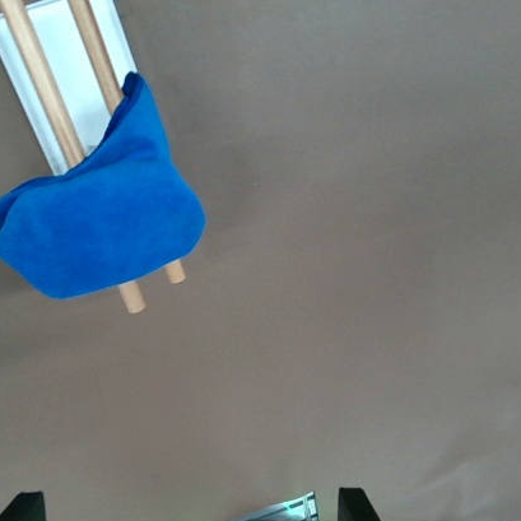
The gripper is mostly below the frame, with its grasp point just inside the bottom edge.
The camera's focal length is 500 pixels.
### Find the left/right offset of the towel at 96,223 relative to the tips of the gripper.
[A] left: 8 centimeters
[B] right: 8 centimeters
A

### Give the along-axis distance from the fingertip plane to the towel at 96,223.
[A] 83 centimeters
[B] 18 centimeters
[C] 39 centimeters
B

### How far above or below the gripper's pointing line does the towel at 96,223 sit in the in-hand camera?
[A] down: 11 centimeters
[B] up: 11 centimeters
B

